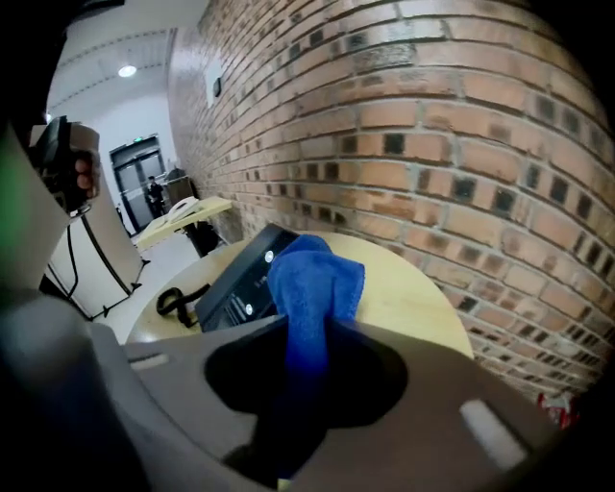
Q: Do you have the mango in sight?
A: no
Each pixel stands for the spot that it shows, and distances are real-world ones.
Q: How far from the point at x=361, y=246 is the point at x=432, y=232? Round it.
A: About 16cm, straight-line.
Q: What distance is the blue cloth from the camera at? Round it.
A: Looks like 11cm.
